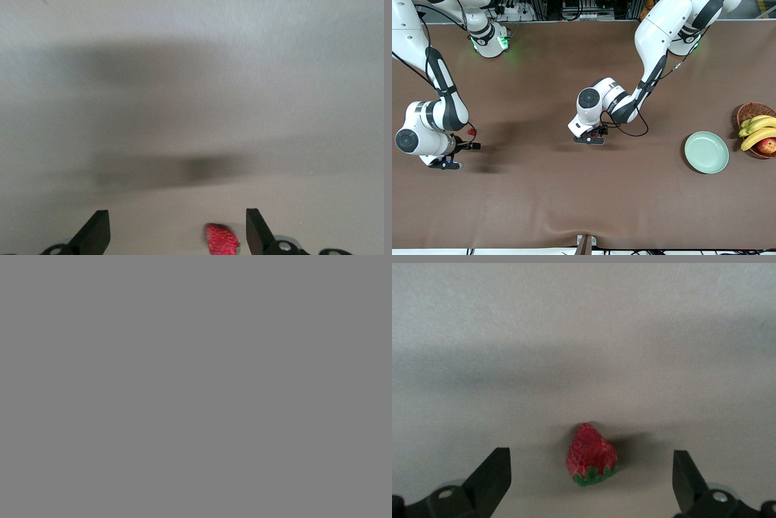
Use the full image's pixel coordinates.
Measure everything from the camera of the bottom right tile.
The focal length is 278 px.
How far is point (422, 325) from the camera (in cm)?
17.7
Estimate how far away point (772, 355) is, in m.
0.17
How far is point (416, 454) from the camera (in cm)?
18.9
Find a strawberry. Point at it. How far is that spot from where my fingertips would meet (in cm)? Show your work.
Where the fingertips would meet: at (592, 467), depth ~ 16.4 cm
Strawberry: at (590, 454), depth ~ 15.9 cm
Ahead = object depth - fingertip depth = 15.9 - 16.4 = -0.5 cm
Right of the fingertips ~ -0.1 cm
Down from the fingertips ~ -1.0 cm
Distance = sqrt(ahead**2 + right**2 + down**2) = sqrt((-0.5)**2 + (-0.1)**2 + (-1.0)**2) = 1.1 cm
